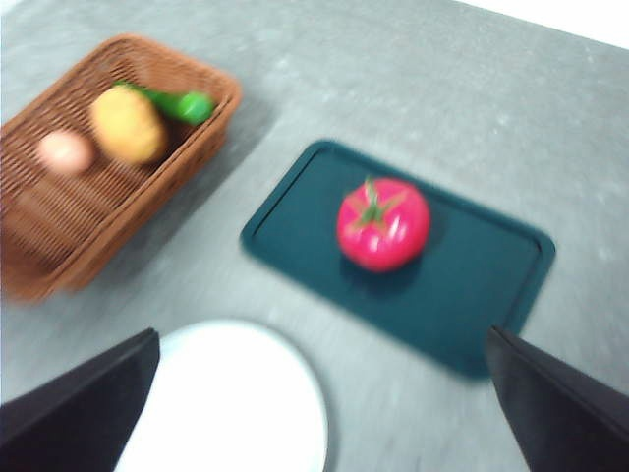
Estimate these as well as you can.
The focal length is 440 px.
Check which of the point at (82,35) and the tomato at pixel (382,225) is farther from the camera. The point at (82,35).
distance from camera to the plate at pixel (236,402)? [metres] About 0.367 metres.
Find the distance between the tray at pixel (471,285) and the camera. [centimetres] About 39.6 centimetres.
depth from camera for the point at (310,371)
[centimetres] About 37.5 centimetres.
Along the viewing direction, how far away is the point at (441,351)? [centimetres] About 37.1 centimetres.
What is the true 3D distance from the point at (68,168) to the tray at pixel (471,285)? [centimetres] About 41.5 centimetres.
